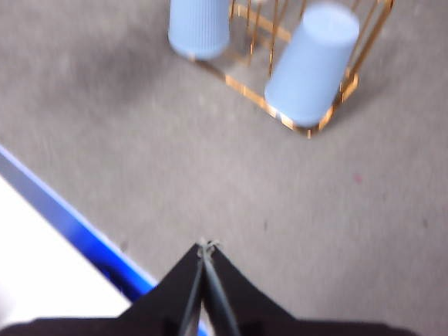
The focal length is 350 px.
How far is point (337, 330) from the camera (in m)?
0.057
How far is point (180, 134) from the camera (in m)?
0.446
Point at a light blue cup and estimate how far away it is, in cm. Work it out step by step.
Location: (303, 85)
Endpoints: (286, 47), (342, 77)
Size in pixels = √((342 - 286)² + (77 - 47)²) = 64 px
Physical size ≈ 6.6 cm
Distance from the camera = focal length × physical size / size in pixels = 350 × 6.6 / 64 = 36.1 cm
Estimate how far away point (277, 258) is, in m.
0.383
